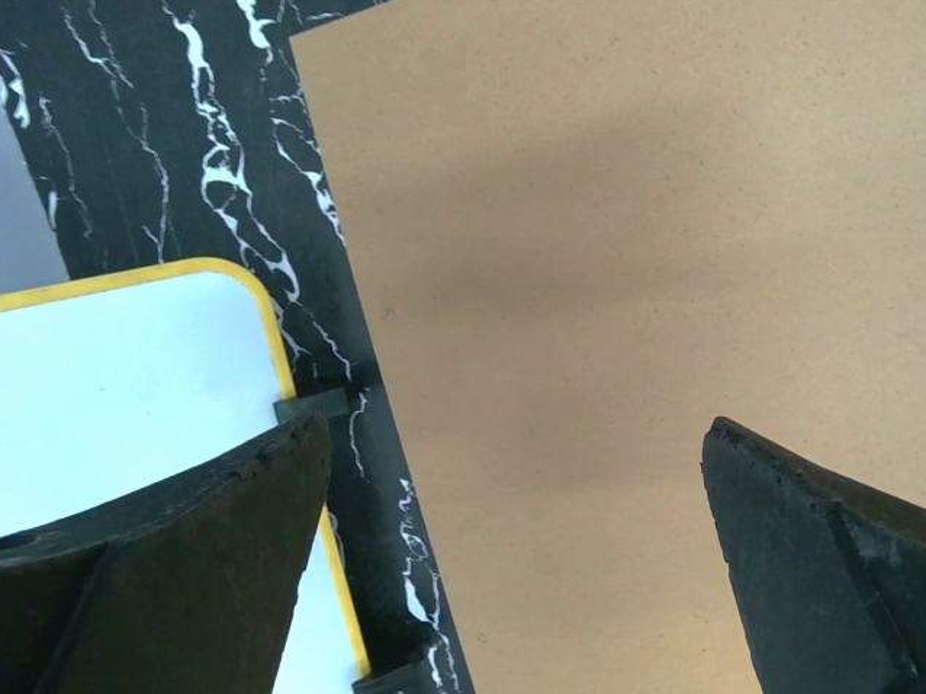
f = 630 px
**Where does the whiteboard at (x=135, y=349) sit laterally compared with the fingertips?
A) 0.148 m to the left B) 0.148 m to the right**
A

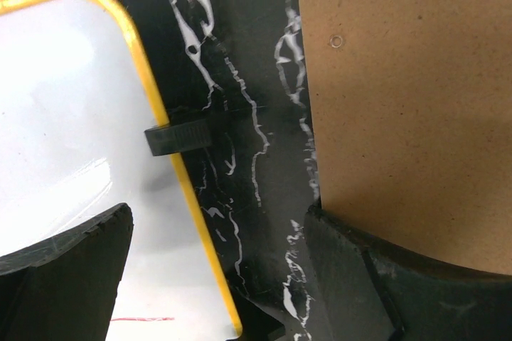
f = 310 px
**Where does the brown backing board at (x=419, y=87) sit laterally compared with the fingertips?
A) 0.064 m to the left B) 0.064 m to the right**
B

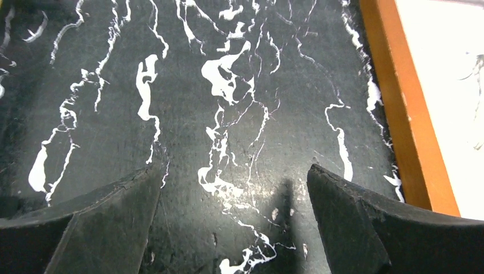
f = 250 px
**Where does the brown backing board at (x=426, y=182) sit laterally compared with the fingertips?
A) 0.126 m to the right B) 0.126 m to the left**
A

